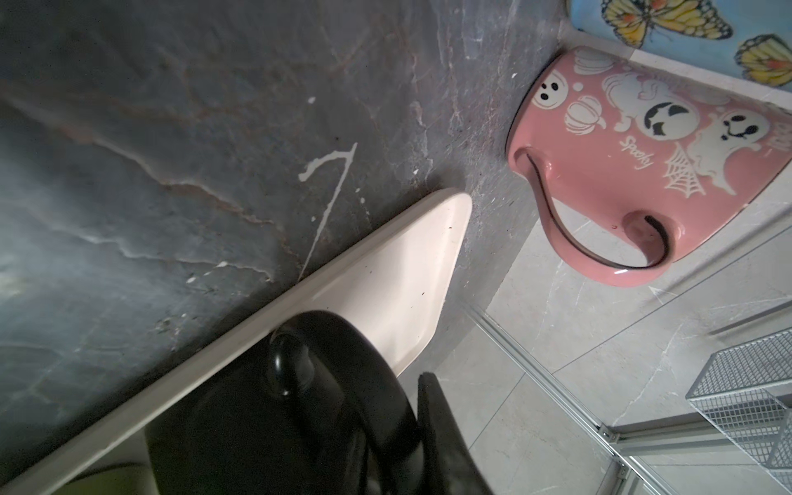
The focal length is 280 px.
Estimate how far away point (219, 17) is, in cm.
6.0
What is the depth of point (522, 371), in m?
0.816
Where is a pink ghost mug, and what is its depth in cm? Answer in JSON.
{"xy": [656, 152], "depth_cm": 14.1}
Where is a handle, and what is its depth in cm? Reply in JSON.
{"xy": [644, 231], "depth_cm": 14.8}
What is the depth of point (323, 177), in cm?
10.5
